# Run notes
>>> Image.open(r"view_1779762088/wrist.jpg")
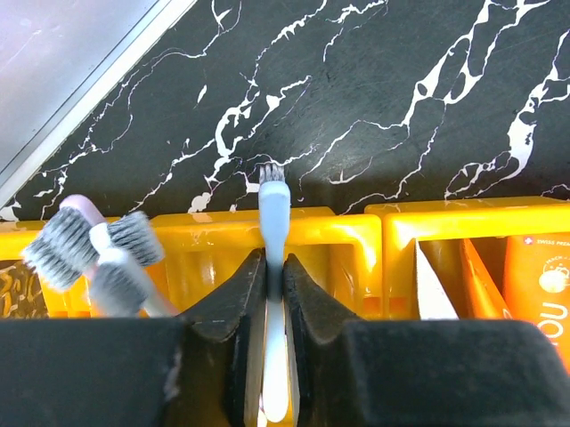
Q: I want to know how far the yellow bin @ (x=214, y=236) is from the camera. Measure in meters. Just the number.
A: 0.127
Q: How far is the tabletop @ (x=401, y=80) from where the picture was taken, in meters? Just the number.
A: 0.189
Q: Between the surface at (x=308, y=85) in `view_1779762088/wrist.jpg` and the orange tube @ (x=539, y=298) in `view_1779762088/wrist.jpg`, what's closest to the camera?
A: orange tube @ (x=539, y=298) in `view_1779762088/wrist.jpg`
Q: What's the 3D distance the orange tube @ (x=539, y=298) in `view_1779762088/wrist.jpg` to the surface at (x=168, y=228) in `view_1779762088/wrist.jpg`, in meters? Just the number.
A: 0.164
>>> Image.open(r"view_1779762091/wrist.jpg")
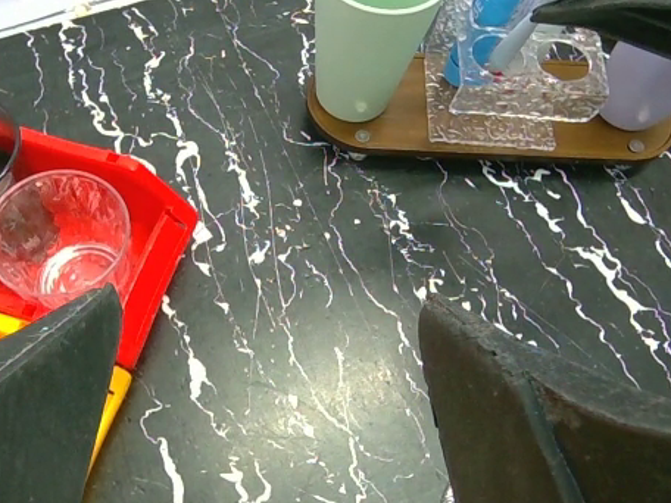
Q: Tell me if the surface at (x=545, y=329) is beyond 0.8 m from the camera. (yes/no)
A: no
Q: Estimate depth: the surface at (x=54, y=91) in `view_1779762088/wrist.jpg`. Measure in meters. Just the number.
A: 0.193
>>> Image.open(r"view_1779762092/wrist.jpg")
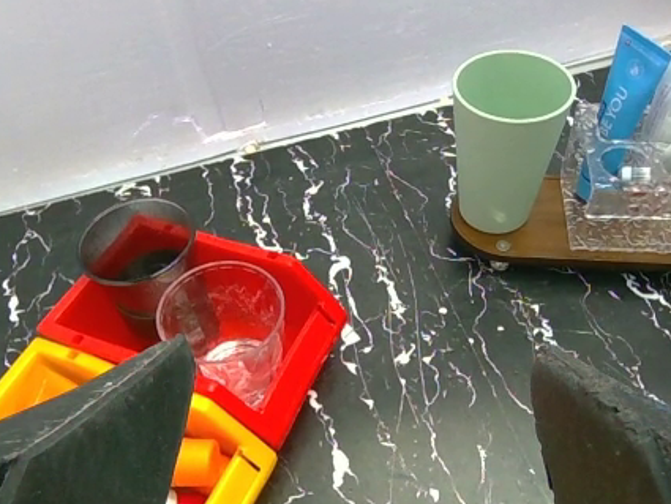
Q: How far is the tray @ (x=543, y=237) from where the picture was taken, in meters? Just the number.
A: 0.513
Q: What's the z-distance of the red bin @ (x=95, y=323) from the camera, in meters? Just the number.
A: 0.452
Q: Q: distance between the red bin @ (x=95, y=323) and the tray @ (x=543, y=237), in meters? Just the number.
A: 0.359
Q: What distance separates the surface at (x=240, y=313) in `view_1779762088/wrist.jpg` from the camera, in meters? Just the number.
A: 0.082
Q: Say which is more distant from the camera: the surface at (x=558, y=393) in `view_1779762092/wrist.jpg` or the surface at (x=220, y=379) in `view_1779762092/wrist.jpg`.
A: surface at (x=220, y=379) in `view_1779762092/wrist.jpg`
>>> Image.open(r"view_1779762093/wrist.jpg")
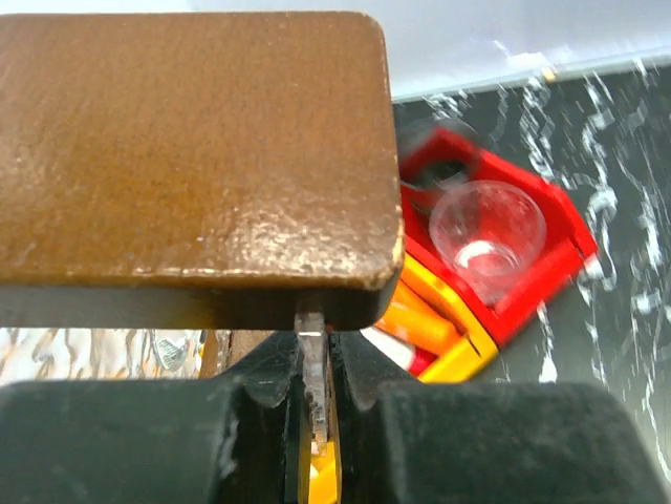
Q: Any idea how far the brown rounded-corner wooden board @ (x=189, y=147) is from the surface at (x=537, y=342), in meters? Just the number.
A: 0.366
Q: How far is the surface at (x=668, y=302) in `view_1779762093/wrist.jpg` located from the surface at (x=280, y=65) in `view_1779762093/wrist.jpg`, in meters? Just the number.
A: 0.393
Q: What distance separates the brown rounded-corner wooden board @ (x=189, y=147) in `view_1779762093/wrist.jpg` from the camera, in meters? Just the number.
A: 0.070
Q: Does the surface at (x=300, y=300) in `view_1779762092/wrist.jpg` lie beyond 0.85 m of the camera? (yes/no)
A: no
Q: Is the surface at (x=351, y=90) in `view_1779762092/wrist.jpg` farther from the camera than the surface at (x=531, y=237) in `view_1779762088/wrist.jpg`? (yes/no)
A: yes
